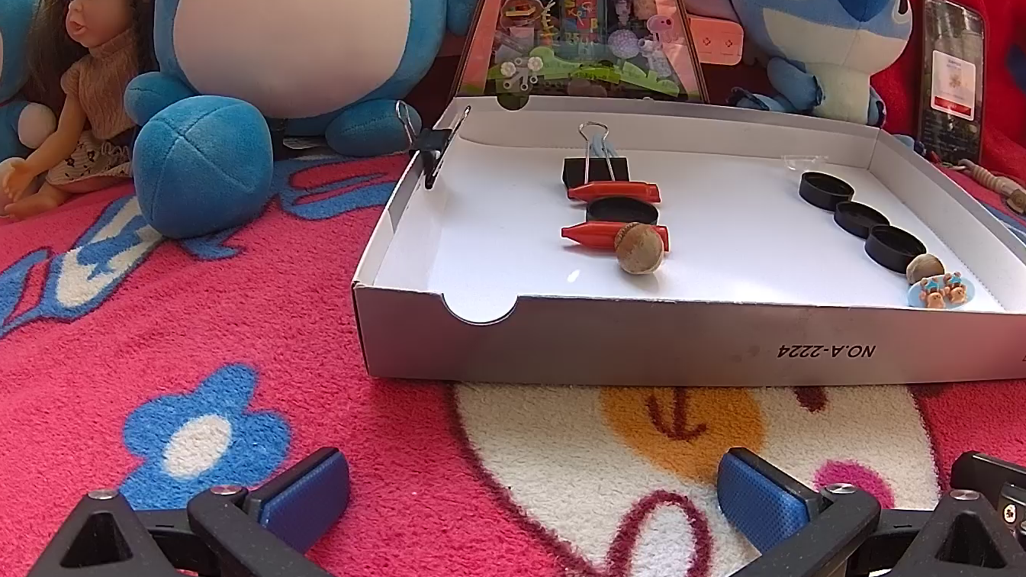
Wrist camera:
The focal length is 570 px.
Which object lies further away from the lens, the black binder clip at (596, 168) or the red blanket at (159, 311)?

That's the black binder clip.

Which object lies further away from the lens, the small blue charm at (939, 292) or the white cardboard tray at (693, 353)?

That's the small blue charm.

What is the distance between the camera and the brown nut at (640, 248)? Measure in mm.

Roughly 218mm.

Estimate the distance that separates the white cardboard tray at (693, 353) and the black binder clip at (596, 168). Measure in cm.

Straight line: 14.7cm.

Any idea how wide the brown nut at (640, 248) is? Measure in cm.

I'd put it at 1.9cm.

